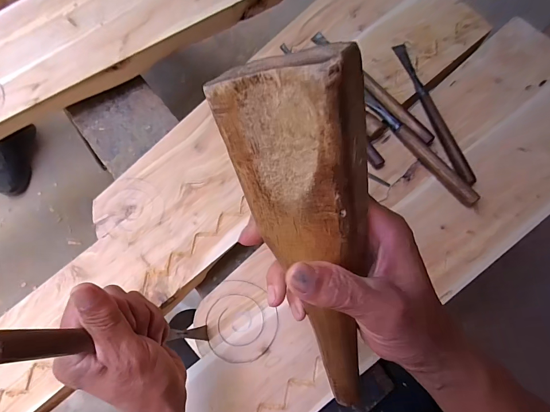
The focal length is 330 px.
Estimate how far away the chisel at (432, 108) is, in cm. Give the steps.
Edges: (396, 45), (471, 186)
Real span ≈ 23.3 cm
Span in the image = √((471 − 396)² + (186 − 45)²) = 160 px
Depth = focal length × real span / span in the image = 330 × 23.3 / 160 = 48.1 cm
